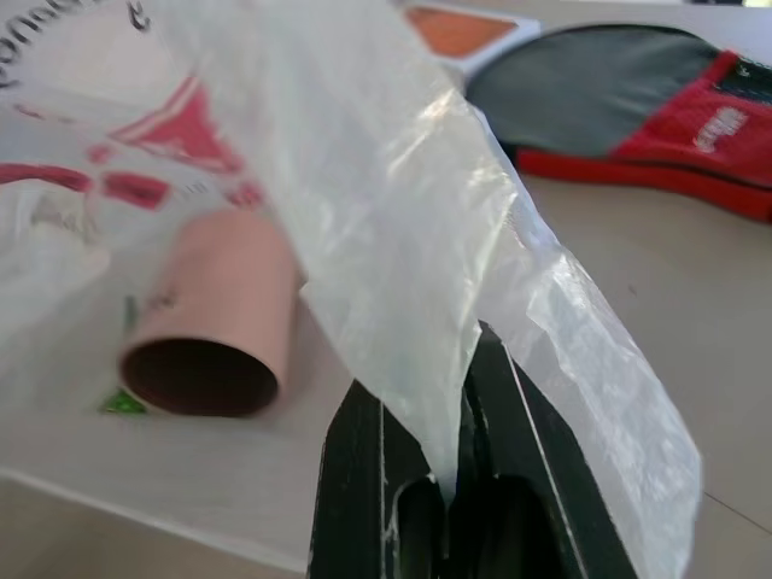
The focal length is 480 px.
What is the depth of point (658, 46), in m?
0.363
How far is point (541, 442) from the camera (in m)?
0.060
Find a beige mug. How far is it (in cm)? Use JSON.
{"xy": [215, 328], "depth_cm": 20.9}
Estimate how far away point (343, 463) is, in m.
0.059
